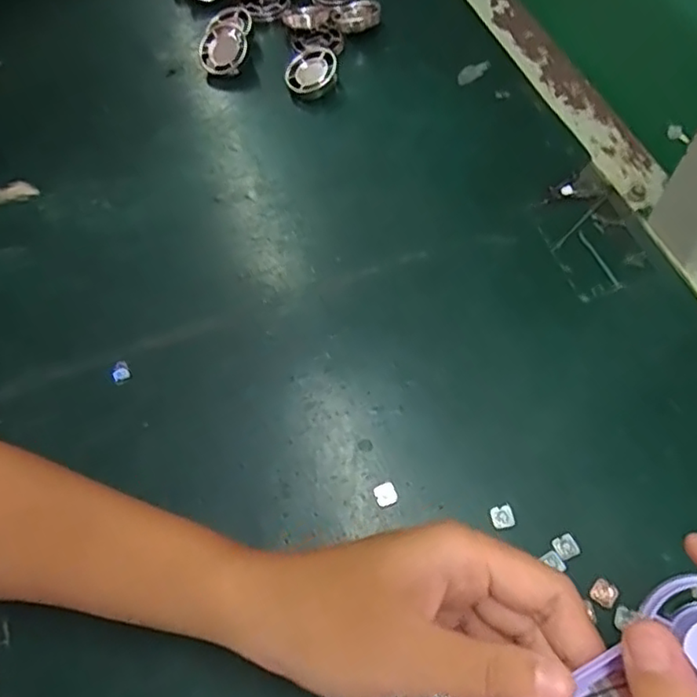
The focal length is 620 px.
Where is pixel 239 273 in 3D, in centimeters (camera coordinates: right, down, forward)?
(-6.6, -4.5, 37.6)

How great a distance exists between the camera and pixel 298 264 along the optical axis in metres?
0.38

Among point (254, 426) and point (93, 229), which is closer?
point (254, 426)

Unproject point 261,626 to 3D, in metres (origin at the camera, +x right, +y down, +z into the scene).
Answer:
(-0.030, 0.097, 0.217)

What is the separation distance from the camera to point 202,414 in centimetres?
33.5

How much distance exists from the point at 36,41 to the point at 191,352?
0.54 m

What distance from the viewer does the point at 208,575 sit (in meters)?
0.23

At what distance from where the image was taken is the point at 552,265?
1.200 feet

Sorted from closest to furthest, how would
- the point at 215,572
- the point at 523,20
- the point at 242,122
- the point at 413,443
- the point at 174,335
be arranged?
1. the point at 215,572
2. the point at 413,443
3. the point at 174,335
4. the point at 242,122
5. the point at 523,20

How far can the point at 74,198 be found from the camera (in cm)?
41.4

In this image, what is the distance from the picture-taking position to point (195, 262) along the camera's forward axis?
1.254 ft

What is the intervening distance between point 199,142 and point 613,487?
13.38 inches

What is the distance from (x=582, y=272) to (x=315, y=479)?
7.70 inches

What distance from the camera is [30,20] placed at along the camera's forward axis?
0.68 meters

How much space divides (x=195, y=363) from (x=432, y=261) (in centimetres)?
15.1

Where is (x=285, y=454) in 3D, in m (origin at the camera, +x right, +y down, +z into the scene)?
(-0.033, 0.055, 0.321)

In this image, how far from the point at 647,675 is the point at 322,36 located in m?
0.46

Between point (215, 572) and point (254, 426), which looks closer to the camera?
point (215, 572)

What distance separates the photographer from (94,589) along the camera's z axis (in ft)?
0.81

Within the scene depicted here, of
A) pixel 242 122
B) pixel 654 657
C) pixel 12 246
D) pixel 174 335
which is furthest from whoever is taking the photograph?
pixel 242 122

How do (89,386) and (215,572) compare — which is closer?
(215,572)

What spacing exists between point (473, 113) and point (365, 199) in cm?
11.3

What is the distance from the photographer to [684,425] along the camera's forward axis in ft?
1.02
